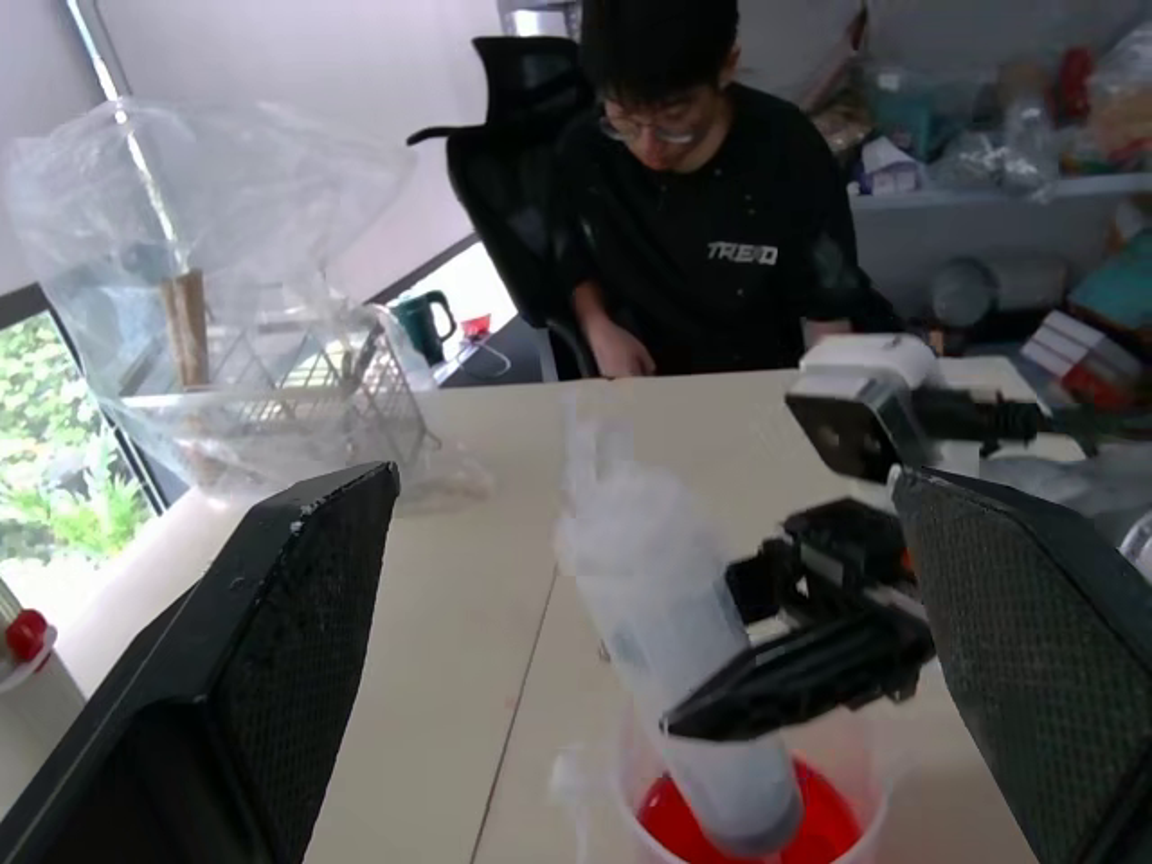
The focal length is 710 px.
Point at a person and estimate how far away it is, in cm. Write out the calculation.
Location: (702, 179)
Opposite edges: (548, 241), (820, 135)
Apparent size = √((820 − 548)² + (241 − 135)²) = 292 px
Physical size ≈ 39.4 cm
Depth = focal length × physical size ÷ apparent size = 710 × 39.4 ÷ 292 = 95.8 cm
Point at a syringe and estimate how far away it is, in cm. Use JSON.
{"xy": [668, 630], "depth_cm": 20.9}
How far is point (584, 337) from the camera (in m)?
1.078
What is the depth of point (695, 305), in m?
0.976
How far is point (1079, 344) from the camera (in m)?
1.350
